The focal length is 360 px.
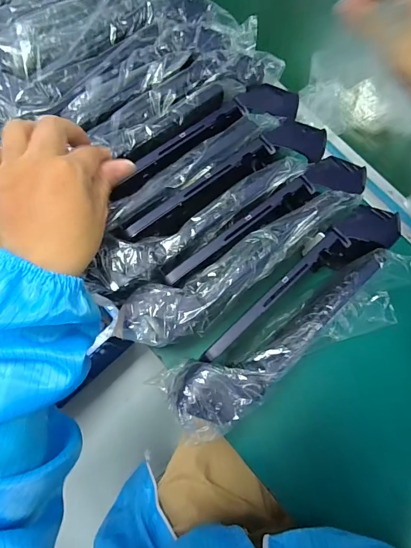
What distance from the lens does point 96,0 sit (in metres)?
0.349

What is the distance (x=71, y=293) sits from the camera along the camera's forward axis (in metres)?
0.234

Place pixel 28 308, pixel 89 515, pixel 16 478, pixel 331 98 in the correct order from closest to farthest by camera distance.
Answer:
1. pixel 28 308
2. pixel 16 478
3. pixel 331 98
4. pixel 89 515

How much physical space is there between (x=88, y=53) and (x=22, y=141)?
15.6 centimetres

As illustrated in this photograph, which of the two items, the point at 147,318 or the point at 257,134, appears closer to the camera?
the point at 147,318

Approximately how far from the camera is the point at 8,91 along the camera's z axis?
0.312 meters

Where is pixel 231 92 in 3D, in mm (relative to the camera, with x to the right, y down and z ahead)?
(26, -188, 369)

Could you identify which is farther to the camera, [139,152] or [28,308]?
[139,152]

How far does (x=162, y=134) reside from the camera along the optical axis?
0.341 m

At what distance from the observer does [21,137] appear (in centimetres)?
24.8

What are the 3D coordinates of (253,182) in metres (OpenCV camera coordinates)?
(0.042, -0.084, 0.326)

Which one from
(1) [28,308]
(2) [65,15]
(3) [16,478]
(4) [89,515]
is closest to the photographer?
(1) [28,308]

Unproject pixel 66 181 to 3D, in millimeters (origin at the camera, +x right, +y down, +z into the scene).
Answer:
(-94, -62, 234)

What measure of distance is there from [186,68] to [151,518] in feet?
1.747

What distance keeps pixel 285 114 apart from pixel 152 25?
165mm

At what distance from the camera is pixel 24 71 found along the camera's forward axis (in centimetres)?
31.8

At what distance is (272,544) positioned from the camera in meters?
0.276

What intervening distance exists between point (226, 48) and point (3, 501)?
44.0 cm

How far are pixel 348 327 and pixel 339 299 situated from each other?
9.2cm

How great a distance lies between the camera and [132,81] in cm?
34.3

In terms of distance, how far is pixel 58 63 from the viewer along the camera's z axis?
0.332 metres

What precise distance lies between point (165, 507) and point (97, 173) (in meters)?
0.422

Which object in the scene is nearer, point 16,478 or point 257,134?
point 16,478
